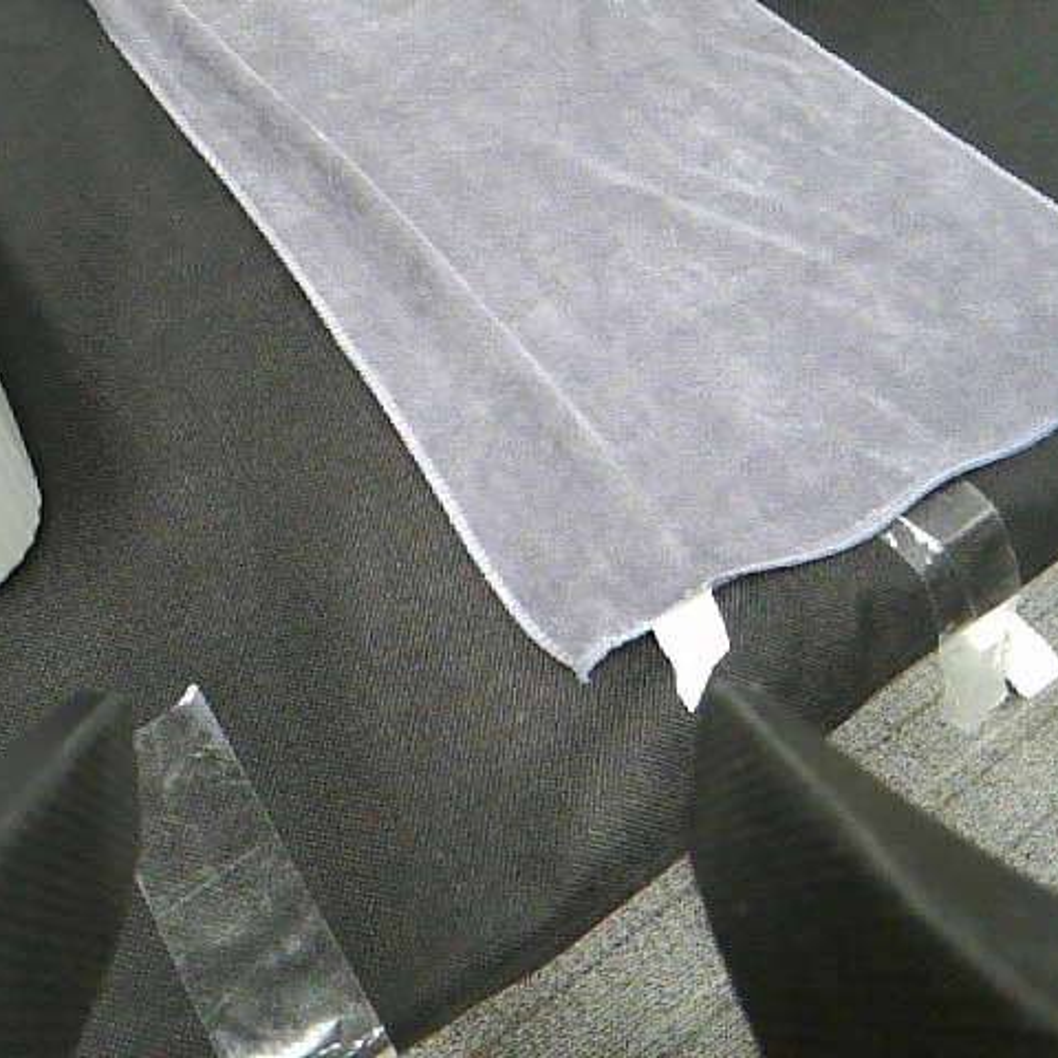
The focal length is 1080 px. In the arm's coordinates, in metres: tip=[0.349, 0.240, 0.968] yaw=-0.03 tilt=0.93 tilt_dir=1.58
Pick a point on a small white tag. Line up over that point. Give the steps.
Small white tag: pixel (691, 633)
Spot straight below the gripper: (427, 1019)
Gap right in the image ~ 0.090 m
Gap up in the image ~ 0.119 m
Image right, in the arm's axes = (cos(yaw), sin(yaw)) = (cos(-0.03), sin(-0.03)) = (1.000, -0.030)
Image up, in the arm's axes = (-sin(yaw), cos(yaw)) = (0.030, 1.000)
Move = gap right * image right + gap up * image up = 0.090 * (1.000, -0.030) + 0.119 * (0.030, 1.000) = (0.094, 0.116) m
Goal = tip + move = (0.349, 0.240) + (0.094, 0.116) = (0.443, 0.356) m
Length of the move = sqrt(0.094**2 + 0.116**2) = 0.149 m
Lined up before the move (within 0.02 m)? 0.149 >= 0.02, so no
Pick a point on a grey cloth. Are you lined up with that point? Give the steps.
Grey cloth: pixel (682, 303)
Spot straight below the gripper: (427, 1019)
Gap right in the image ~ 0.109 m
Gap up in the image ~ 0.273 m
Image right, in the arm's axes = (cos(yaw), sin(yaw)) = (cos(-0.03), sin(-0.03)) = (1.000, -0.030)
Image up, in the arm's axes = (-sin(yaw), cos(yaw)) = (0.030, 1.000)
Move = gap right * image right + gap up * image up = 0.109 * (1.000, -0.030) + 0.273 * (0.030, 1.000) = (0.117, 0.270) m
Goal = tip + move = (0.349, 0.240) + (0.117, 0.270) = (0.466, 0.510) m
Length of the move = sqrt(0.117**2 + 0.270**2) = 0.294 m
Lined up (within 0.02 m)? 0.294 >= 0.02, so no
